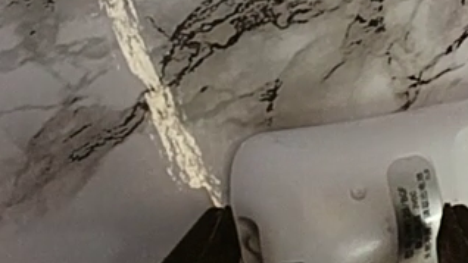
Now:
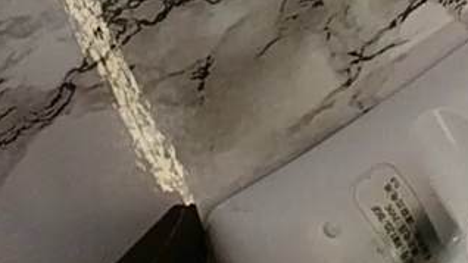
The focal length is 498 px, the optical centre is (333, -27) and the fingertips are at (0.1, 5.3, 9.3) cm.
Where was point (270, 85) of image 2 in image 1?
[334, 107]
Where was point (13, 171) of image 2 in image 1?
[86, 185]
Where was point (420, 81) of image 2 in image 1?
out of view
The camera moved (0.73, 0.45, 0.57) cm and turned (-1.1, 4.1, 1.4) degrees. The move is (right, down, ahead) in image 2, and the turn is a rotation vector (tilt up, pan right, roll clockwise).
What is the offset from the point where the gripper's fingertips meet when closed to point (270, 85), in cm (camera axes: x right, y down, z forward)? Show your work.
In image 1: (334, 107)
Lens distortion: small
Without the rotation = (334, 107) rotated by (1.1, -4.1, -1.4) degrees = (302, 97)
Parallax in x = 302 - 270 = 32 px
Pixels from centre = 302 - 333 = -31 px
Depth = (focal length * move right - pixels from centre * move ahead) / parallax = (498 * 0.73 - (-31) * 0.57) / 32 = (363.54 - (-17.67)) / 32 = 381.21 / 32 = 11.9 cm
Right of the camera = (x - centre x) * depth / focal length = (270 - 333) * 11.9 / 498 = -1.5 cm
Down from the camera = (y - centre y) * depth / focal length = (85 - (-27)) * 11.9 / 498 = 2.7 cm
Offset = (right, down, depth) - fingertips = (-1.5, 2.7, 11.9) - (0.1, 5.3, 9.3) = (-1.6, -2.6, 2.6) cm
Would the fingertips close on that exact spot? no
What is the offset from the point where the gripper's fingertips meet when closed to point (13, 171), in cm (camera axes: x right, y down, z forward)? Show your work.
In image 1: (86, 185)
Lens distortion: too large to triangulate
Estimated depth ~ 8.2 cm
Right of the camera ~ -6.5 cm
Down from the camera ~ 4.0 cm
Offset = (right, down, depth) - fingertips = (-6.5, 4.0, 8.2) - (0.1, 5.3, 9.3) = (-6.6, -1.3, -1.1) cm
Would the fingertips close on that exact spot? no
